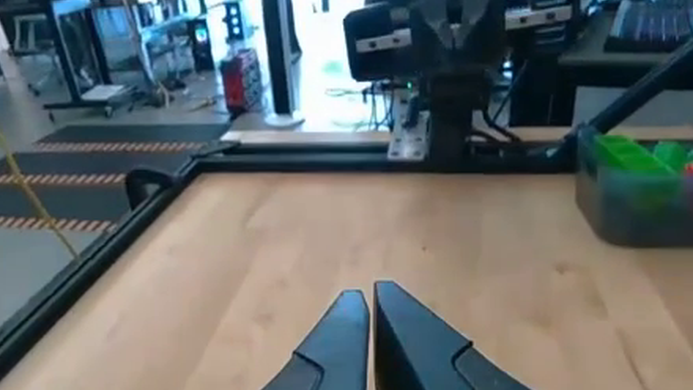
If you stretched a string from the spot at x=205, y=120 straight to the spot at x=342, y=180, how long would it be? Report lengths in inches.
~142 inches

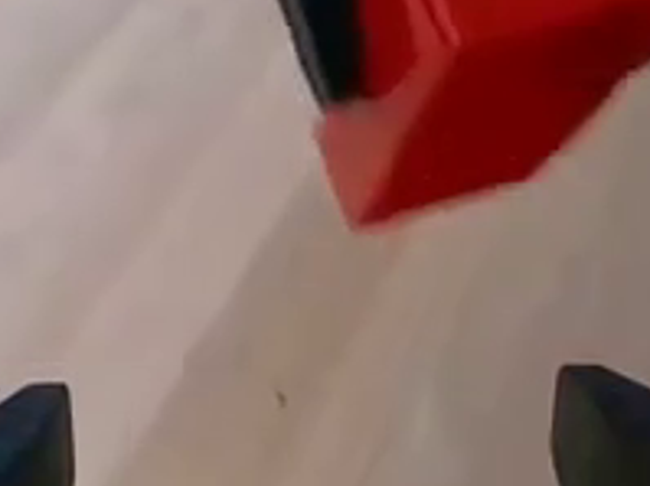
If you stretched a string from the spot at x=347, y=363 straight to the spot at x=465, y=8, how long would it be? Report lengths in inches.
~8 inches

